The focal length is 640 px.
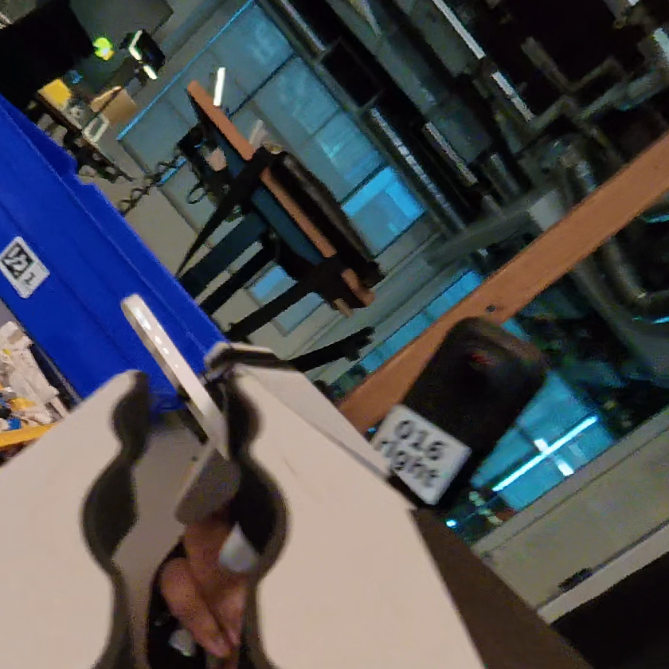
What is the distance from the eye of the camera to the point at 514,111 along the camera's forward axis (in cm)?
476.9

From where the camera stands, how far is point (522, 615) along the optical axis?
0.080 metres

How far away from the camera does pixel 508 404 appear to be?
28.5cm

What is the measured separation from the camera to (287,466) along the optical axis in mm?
104

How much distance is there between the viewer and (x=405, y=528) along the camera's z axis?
9.3 centimetres

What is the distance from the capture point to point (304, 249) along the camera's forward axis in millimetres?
1864
